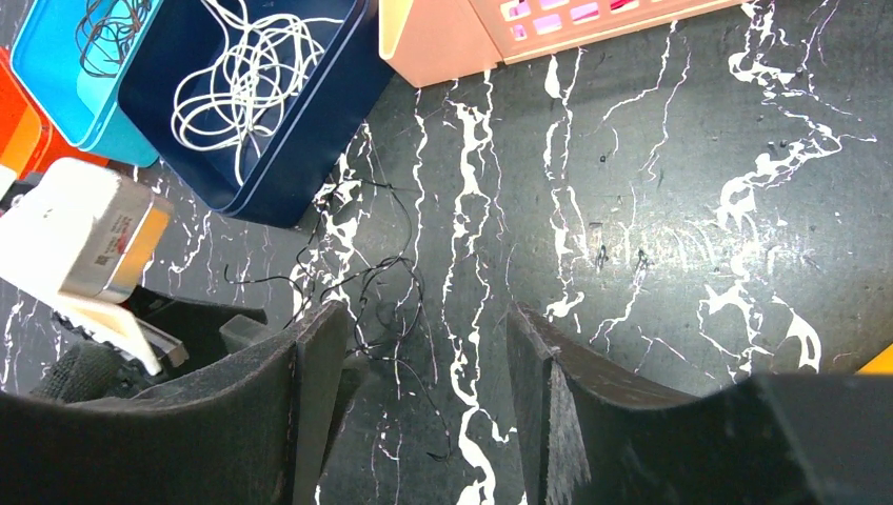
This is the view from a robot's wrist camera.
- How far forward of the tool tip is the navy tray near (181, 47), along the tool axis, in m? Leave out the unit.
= 0.30
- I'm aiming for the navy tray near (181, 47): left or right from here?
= left
